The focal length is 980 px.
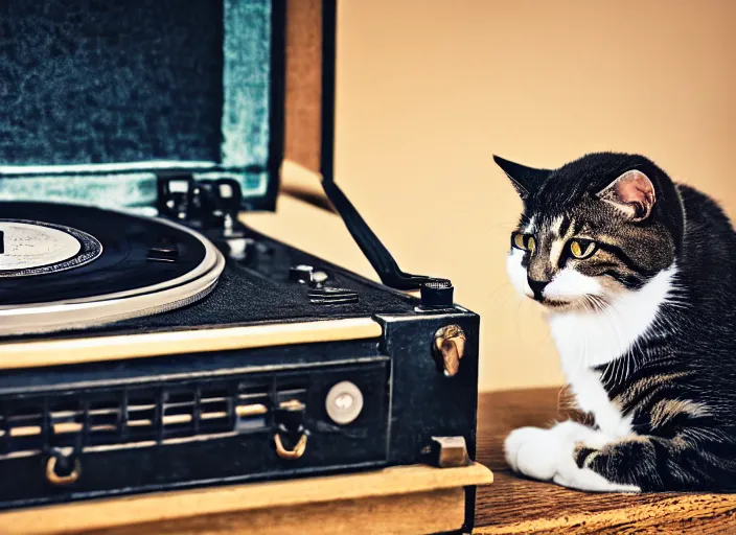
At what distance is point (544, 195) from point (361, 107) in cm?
40

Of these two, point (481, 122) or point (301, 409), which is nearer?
point (301, 409)

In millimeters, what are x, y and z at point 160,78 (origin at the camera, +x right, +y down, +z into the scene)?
(-281, -255, 1327)

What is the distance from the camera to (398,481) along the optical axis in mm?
846

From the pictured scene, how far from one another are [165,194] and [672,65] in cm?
83

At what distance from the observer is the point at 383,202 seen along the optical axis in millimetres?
1476

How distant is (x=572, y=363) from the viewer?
1.11 m

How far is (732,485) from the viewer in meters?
1.01

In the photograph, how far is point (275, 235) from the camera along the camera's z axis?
1.43 m

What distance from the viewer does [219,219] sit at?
128cm

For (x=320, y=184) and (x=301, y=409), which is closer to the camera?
(x=301, y=409)

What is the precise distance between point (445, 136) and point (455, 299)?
9.8 inches

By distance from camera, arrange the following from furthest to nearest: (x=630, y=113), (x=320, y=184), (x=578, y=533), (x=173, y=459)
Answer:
1. (x=630, y=113)
2. (x=320, y=184)
3. (x=578, y=533)
4. (x=173, y=459)

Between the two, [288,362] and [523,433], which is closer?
[288,362]

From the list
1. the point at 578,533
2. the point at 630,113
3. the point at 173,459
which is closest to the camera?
the point at 173,459

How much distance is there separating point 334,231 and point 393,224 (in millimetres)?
123

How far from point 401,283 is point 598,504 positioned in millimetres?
294

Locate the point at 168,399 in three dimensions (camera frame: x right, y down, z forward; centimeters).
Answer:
(-16, 11, 78)

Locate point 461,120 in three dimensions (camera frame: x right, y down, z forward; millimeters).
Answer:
(142, -223, 1487)

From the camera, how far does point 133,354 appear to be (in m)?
0.77

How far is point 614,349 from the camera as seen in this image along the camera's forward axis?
3.49ft

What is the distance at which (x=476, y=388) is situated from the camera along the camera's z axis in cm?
88

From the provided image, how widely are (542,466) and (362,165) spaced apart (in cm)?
58
